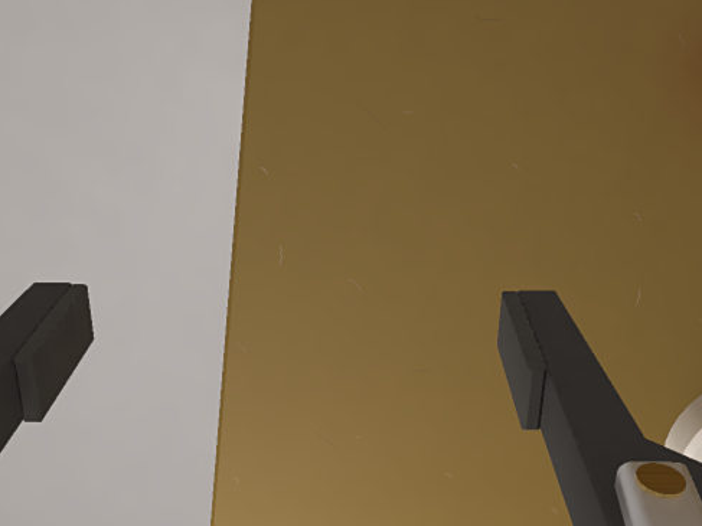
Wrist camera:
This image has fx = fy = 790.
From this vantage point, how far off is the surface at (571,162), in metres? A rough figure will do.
0.33
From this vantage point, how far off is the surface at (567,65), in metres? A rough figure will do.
0.31
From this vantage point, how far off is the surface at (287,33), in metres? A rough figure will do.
0.31
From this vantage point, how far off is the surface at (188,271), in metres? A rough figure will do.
1.25
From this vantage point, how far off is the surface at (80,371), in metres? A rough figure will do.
1.33
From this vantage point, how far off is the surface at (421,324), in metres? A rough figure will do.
0.36
